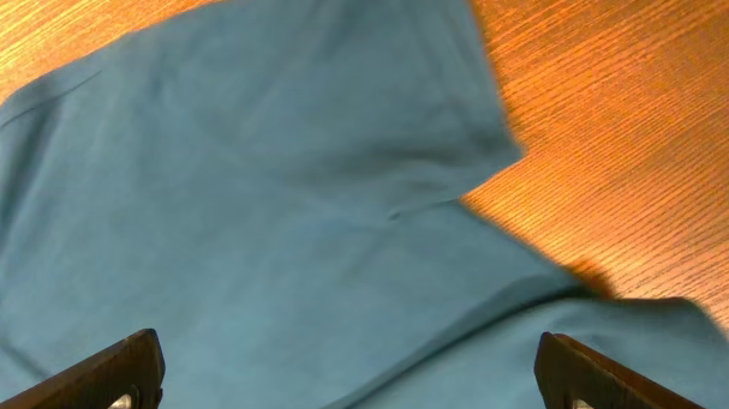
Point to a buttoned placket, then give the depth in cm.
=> There isn't a buttoned placket in this view.
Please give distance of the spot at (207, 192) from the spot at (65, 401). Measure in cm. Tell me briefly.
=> Looks like 19.8 centimeters.
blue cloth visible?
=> Yes.
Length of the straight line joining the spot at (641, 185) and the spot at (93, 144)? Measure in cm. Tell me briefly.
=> Just about 34.9 centimeters.
